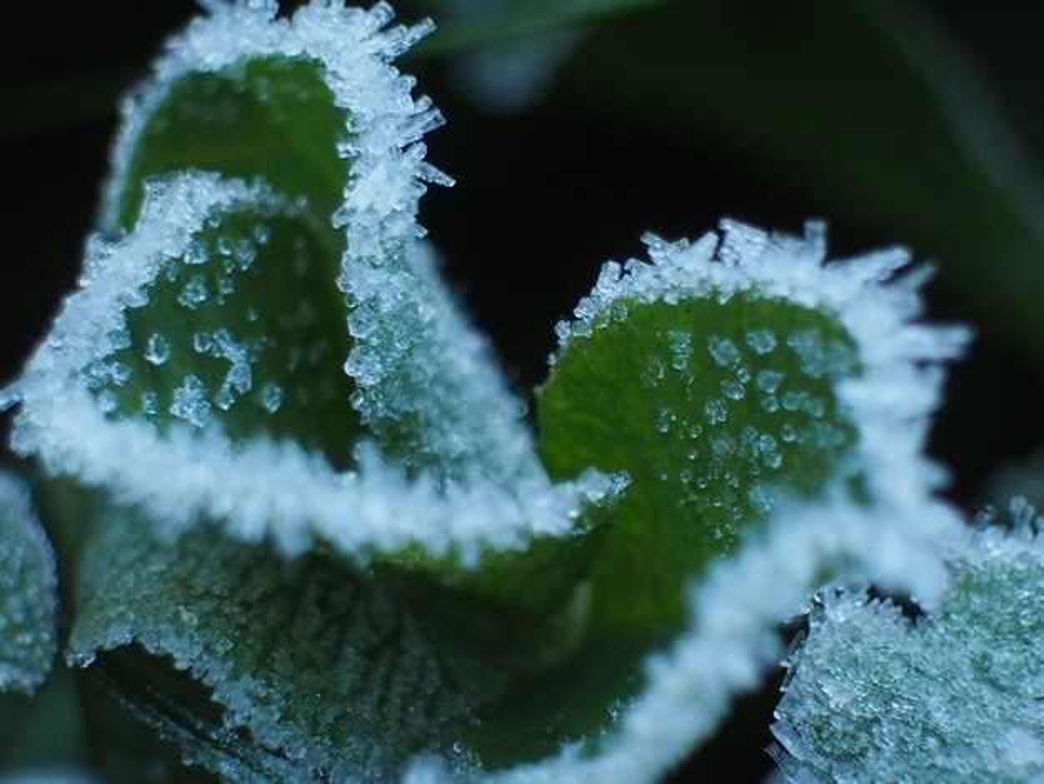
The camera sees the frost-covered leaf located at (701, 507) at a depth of 5.2 cm.
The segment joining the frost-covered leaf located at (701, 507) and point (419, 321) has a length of 0.8 cm.
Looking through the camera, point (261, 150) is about 6.1 cm away.
